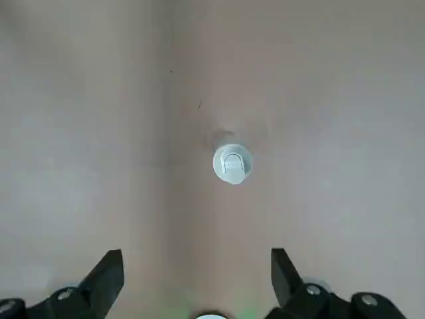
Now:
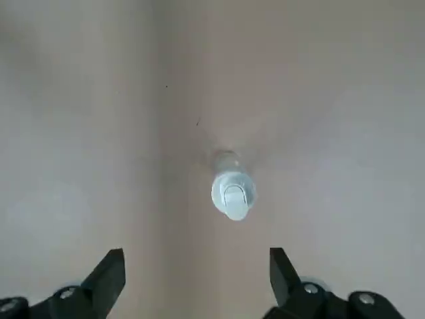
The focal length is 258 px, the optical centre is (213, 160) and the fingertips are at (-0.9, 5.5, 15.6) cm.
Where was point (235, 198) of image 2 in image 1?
[234, 165]
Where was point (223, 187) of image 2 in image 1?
[223, 156]
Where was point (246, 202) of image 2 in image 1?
[243, 169]
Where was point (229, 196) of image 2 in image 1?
[228, 163]
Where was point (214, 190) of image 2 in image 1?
[215, 161]
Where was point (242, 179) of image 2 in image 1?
[241, 150]
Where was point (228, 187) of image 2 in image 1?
[228, 155]
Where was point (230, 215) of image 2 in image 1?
[229, 180]
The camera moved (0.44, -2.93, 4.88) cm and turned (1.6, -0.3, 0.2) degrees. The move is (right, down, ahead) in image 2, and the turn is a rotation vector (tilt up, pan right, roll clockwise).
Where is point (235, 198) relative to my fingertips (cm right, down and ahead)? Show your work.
Same point in image 1: (234, 165)
Lens distortion: small
With the camera's turn undone = (234, 165) rotated by (-1.6, 0.3, -0.2) degrees = (235, 172)
Shift in y = 172 - 198 = -26 px
Pixels from centre = 172 - 160 = 12 px
Depth = (focal length × move down - pixels from centre × move ahead) / shift = (258 × (-2.93) - 12 × 4.88) / (-26) = (-755.94 - 58.56) / (-26) = -814.5 / (-26) = 31.3 cm
Right of the camera = (x - centre x) × depth / focal length = (235 - 213) × 31.3 / 258 = 2.7 cm
Down from the camera = (y - centre y) × depth / focal length = (198 - 160) × 31.3 / 258 = 4.6 cm
From the fingertips = (right, down, depth) - fingertips = (2.7, 4.6, 31.3) - (-0.9, 5.5, 15.6) = (3.6, -0.9, 15.7) cm
Would the fingertips close on that exact spot? no
